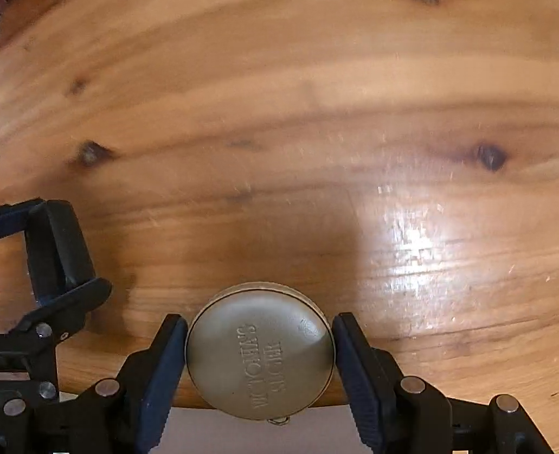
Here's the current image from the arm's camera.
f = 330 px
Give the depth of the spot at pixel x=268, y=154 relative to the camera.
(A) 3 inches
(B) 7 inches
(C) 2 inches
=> (B) 7 inches
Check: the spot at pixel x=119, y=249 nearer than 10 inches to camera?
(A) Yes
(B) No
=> (A) Yes
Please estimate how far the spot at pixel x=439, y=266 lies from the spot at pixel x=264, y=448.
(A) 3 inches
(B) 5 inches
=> (B) 5 inches
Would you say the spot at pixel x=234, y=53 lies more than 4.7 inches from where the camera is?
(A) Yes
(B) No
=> (A) Yes
